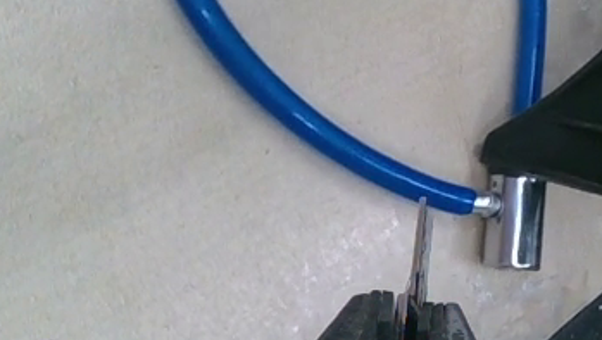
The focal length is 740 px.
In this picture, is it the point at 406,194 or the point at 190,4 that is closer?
the point at 190,4

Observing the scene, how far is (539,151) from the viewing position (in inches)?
11.33

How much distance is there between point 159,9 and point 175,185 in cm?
6.0

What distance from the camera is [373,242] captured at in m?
0.299

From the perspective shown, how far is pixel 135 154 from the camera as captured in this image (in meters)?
0.265

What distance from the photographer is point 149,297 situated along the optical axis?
10.48 inches

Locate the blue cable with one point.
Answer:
[223, 31]

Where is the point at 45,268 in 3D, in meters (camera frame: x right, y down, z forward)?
(-0.079, 0.032, 0.254)

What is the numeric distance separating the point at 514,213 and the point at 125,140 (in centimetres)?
15.6

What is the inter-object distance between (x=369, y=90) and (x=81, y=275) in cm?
12.5

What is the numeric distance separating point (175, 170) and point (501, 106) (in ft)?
0.475

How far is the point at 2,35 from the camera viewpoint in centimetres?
25.0

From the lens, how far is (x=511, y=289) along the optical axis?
1.070 feet

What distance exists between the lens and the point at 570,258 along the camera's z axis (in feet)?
1.116

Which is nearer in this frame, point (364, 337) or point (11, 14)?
point (364, 337)

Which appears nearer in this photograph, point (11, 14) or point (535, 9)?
point (11, 14)

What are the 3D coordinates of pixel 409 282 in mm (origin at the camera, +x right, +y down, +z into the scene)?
(45, 47, 305)

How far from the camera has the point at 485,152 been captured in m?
0.308

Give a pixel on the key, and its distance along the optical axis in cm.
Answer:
[421, 247], 30.0 cm
